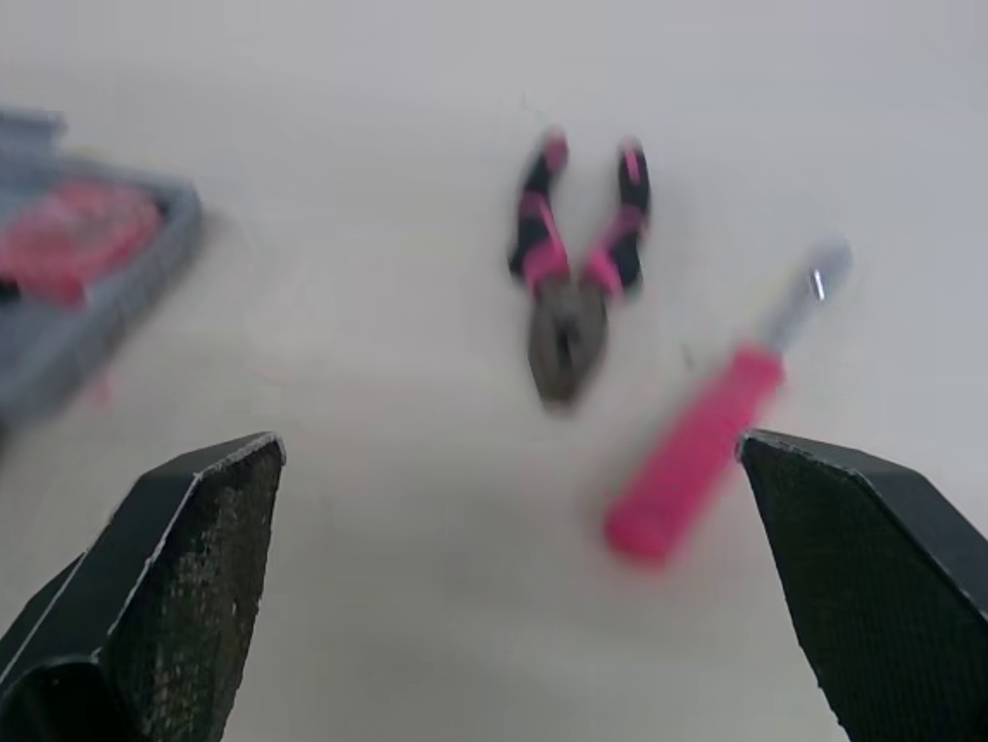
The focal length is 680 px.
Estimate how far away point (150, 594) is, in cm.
6.1
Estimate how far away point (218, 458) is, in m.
0.082
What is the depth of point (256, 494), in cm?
8.9
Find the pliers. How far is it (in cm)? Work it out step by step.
Position in the image: (569, 306)
Edges: (508, 260), (640, 278)
Span in the image = √((640 - 508)² + (278 - 260)²) = 133 px
Real span ≈ 5.1 cm
Distance = focal length × real span / span in the image = 680 × 5.1 / 133 = 26.1 cm
